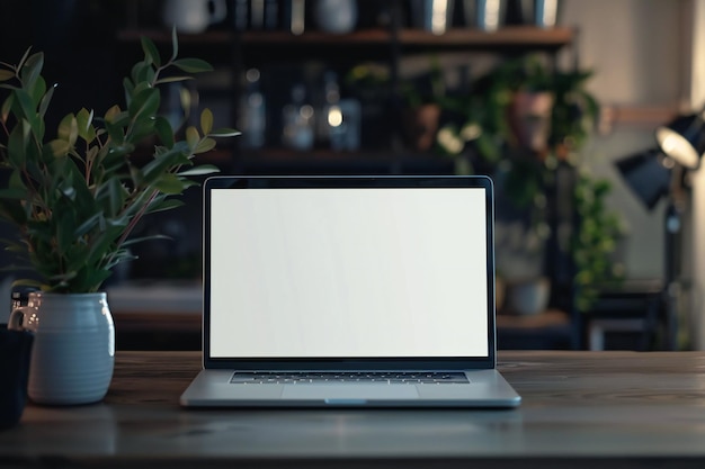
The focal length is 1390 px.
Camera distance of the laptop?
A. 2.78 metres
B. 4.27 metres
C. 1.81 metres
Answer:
C.
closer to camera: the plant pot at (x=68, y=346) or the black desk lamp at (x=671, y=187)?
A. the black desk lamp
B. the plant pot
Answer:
B.
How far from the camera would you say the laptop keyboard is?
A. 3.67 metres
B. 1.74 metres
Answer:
B.
